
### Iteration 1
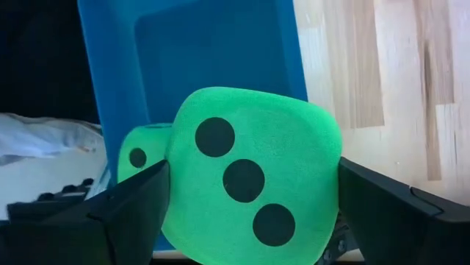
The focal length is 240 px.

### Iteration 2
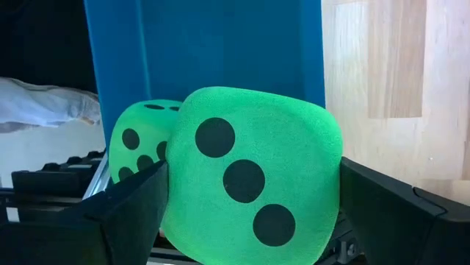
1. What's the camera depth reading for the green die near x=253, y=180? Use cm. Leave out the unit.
9.8
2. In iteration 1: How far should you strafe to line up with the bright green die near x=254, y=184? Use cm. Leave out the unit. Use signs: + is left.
0.2
